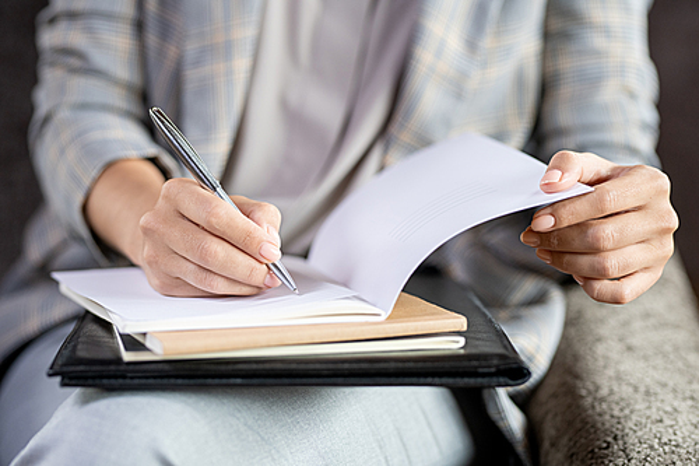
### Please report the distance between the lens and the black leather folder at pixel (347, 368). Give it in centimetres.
38.0

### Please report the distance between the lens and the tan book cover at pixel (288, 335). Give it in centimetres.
38.9

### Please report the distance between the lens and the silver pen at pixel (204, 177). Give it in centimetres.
44.4

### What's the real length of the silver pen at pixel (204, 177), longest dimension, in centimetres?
14.8

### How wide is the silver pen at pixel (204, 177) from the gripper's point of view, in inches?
0.4

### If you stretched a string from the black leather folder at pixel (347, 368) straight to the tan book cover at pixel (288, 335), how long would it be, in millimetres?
38

